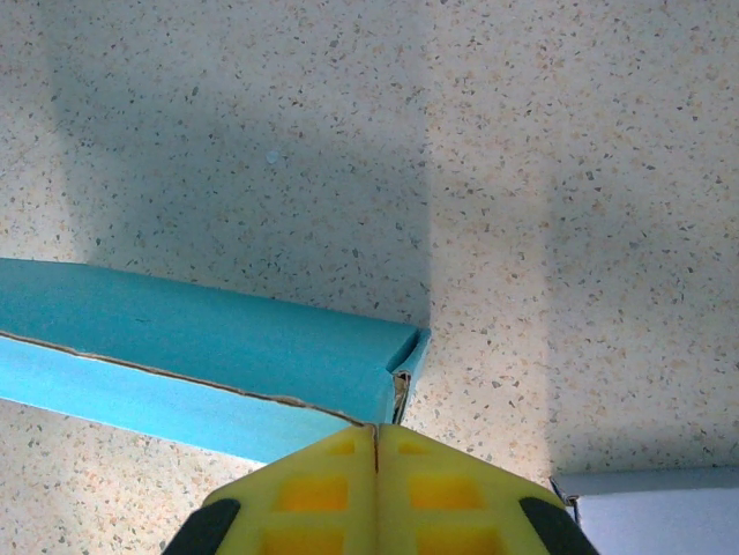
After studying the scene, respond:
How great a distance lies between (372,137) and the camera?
0.243 m

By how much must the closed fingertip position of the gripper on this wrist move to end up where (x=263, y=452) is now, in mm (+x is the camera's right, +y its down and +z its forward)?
(-27, 6, 15)

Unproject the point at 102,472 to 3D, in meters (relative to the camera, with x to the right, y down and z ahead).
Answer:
(-0.153, 0.108, 0.255)

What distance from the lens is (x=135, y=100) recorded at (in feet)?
0.879

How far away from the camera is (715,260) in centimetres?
21.2

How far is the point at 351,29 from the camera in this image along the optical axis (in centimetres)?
24.9

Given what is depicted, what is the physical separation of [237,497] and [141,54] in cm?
29.1

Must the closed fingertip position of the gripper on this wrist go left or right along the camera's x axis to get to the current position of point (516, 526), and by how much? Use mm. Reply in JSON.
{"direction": "right", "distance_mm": 17}

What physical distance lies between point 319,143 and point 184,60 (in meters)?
0.100

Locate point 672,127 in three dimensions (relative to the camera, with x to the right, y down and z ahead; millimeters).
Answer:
(147, -75, 219)

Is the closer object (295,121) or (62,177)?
(295,121)

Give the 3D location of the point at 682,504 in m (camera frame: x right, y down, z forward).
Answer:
(0.127, 0.090, 0.182)

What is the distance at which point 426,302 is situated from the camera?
9.14 inches

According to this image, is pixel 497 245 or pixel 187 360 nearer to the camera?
pixel 187 360

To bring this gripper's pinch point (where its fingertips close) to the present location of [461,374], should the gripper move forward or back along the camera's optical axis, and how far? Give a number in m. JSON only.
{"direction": "forward", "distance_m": 0.134}

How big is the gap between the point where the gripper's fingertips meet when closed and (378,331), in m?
0.108

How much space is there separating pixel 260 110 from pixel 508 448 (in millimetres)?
223

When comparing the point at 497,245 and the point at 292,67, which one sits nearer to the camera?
the point at 497,245

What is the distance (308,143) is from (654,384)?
8.36 inches

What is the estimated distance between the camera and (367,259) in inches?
9.39

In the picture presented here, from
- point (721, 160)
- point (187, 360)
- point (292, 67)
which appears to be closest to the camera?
point (187, 360)

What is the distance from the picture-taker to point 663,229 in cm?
21.6

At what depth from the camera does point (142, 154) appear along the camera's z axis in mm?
265

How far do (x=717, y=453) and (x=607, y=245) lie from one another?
107 millimetres

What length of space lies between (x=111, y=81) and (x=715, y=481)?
37.4 centimetres

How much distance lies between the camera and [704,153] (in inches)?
8.48

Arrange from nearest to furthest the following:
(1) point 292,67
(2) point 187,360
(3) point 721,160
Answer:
(2) point 187,360 → (3) point 721,160 → (1) point 292,67
